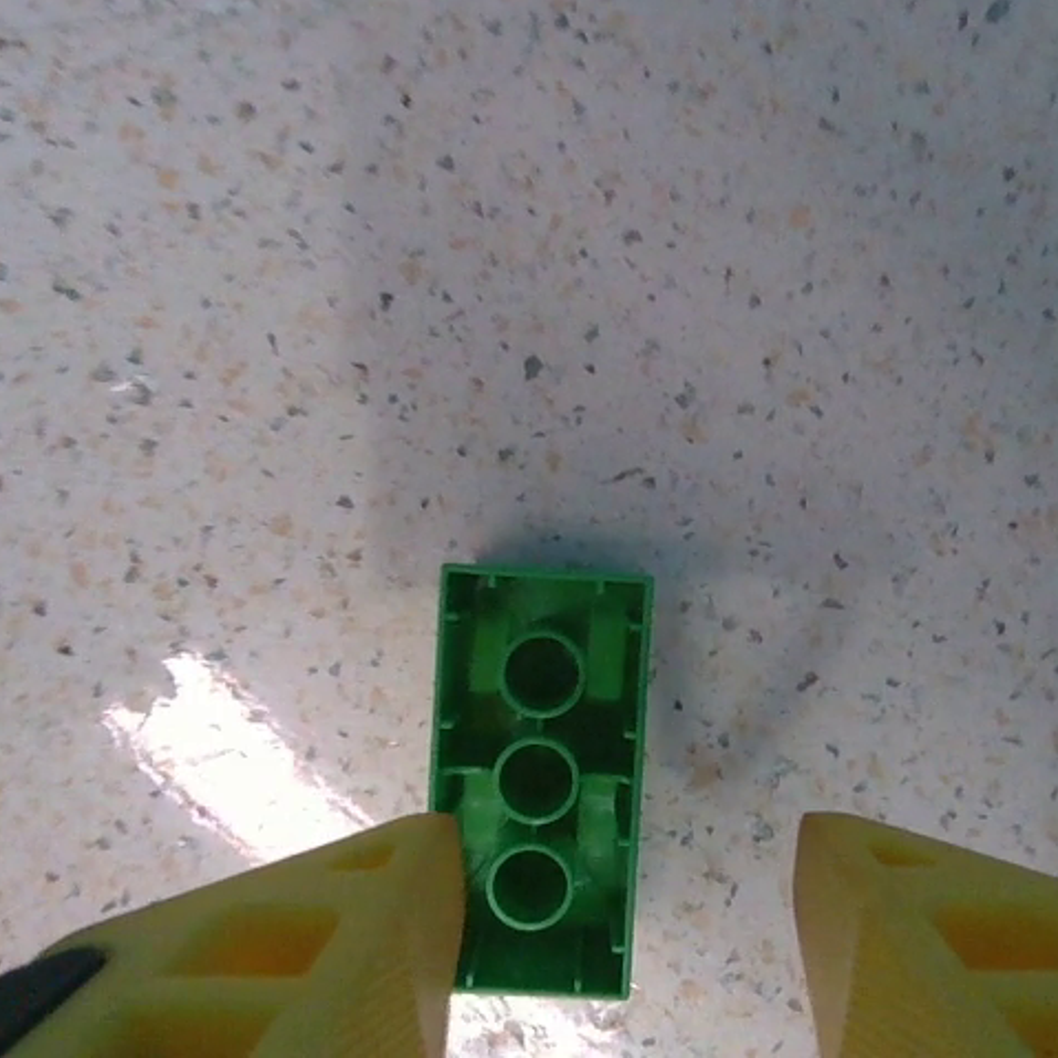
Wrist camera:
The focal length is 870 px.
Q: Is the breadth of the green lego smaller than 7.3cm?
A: Yes
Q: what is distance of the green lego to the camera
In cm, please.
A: 13.6cm from the camera.
